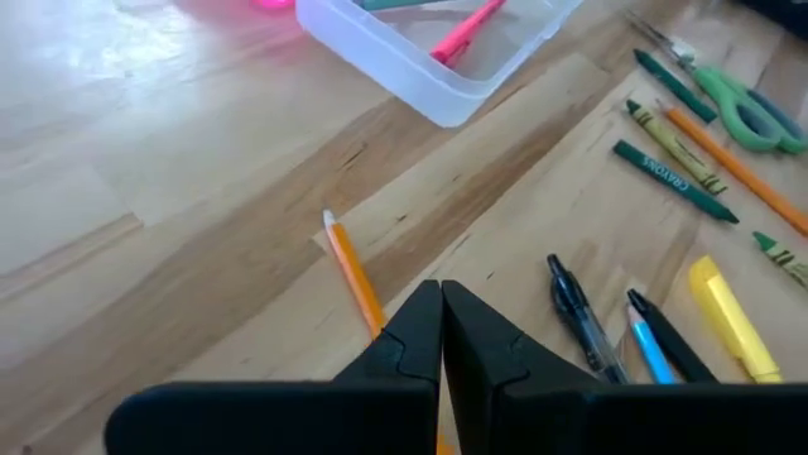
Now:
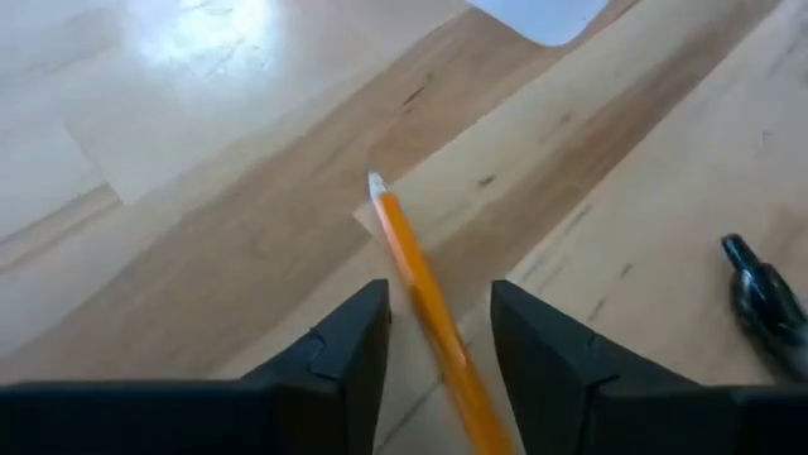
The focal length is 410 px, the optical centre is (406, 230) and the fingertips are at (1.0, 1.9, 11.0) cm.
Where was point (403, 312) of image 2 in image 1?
[346, 303]
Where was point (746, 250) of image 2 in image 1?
[559, 263]
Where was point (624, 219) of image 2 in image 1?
[490, 243]
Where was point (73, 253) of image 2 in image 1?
[109, 262]
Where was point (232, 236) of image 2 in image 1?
[228, 251]
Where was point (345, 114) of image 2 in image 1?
[306, 168]
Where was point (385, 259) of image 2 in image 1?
[335, 268]
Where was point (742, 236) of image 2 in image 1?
[557, 255]
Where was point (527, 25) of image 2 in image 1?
[432, 112]
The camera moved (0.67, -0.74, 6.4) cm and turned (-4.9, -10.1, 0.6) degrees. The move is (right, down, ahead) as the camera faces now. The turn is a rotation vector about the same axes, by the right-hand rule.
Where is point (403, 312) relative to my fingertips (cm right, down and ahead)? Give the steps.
Match in image 1: (346, 303)
Lens distortion: small
With the camera's turn undone = (346, 303) rotated by (4.9, 10.1, -0.6) degrees = (420, 267)
Shift in y = 267 - 312 = -45 px
Pixels from centre = 267 - 230 = 37 px
Depth = (focal length * move down - pixels from centre * move ahead) / shift = (410 * (-0.74) - 37 * 6.4) / (-45) = (-303.4 - 236.8) / (-45) = -540.2 / (-45) = 12.0 cm
Right of the camera = (x - centre x) * depth / focal length = (403 - 406) * 12.0 / 410 = -0.1 cm
Down from the camera = (y - centre y) * depth / focal length = (312 - 230) * 12.0 / 410 = 2.4 cm
From the fingertips = (right, down, depth) - fingertips = (-0.1, 2.4, 12.0) - (1.0, 1.9, 11.0) = (-1.1, 0.5, 1.0) cm
If I closed now, would that point be between the fingertips? maybe
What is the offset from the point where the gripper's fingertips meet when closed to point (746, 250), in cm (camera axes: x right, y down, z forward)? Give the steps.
Match in image 1: (559, 263)
Lens distortion: small
With the camera's turn undone = (559, 263) rotated by (4.9, 10.1, -0.6) degrees = (648, 227)
Shift in x = 648 - 746 = -98 px
Pixels from centre = 648 - 406 = 242 px
Depth = (focal length * move right - pixels from centre * move ahead) / shift = (410 * 0.67 - 242 * 6.4) / (-98) = (274.7 - 1548.8) / (-98) = -1274.1 / (-98) = 13.0 cm
Right of the camera = (x - centre x) * depth / focal length = (746 - 406) * 13.0 / 410 = 10.8 cm
Down from the camera = (y - centre y) * depth / focal length = (250 - 230) * 13.0 / 410 = 0.6 cm
From the fingertips = (right, down, depth) - fingertips = (10.8, 0.6, 13.0) - (1.0, 1.9, 11.0) = (9.8, -1.3, 2.0) cm
If I closed now, would that point be between the fingertips? no
